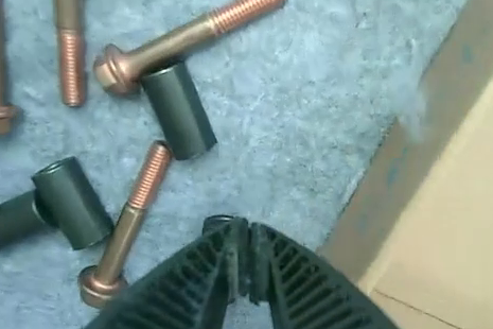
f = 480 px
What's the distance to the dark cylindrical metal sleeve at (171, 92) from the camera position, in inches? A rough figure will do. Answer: 7 in
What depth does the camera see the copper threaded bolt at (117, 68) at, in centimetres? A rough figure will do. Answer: 17 cm
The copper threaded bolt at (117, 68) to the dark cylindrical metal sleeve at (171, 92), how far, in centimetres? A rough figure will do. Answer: 2 cm
